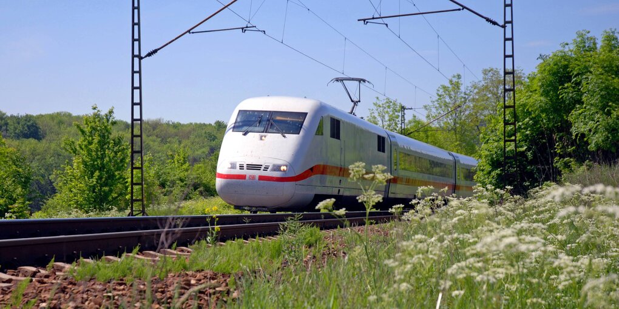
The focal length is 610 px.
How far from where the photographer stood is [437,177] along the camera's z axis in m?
27.0

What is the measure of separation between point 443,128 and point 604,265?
59.1 m

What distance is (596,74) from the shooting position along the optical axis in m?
23.0

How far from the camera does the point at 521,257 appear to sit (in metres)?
4.16

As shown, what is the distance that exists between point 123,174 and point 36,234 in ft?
175

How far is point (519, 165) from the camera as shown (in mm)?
24750

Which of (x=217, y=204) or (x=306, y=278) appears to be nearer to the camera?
(x=306, y=278)

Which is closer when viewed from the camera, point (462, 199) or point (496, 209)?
point (496, 209)

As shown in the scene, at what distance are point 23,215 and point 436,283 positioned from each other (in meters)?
54.2

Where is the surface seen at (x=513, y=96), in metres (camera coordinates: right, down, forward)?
(6.98, -2.00, 20.86)

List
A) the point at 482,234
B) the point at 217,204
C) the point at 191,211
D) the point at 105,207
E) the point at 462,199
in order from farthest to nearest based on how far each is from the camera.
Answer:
the point at 105,207
the point at 217,204
the point at 191,211
the point at 462,199
the point at 482,234

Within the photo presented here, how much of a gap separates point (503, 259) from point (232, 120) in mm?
12559

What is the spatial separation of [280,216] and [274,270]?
27.0ft

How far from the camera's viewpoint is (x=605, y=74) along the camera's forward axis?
23.1m

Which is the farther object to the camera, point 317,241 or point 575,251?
point 317,241

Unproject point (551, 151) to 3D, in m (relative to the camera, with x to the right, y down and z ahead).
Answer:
(9.64, -0.13, 24.27)

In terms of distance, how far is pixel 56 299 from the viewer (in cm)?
435

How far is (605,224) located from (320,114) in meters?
11.6

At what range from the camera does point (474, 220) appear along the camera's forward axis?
634 centimetres

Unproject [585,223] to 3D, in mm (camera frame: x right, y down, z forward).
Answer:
(2620, 653, 5781)

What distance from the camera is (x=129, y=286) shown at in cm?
479

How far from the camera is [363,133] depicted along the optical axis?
18.6 meters

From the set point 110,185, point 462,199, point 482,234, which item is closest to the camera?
point 482,234
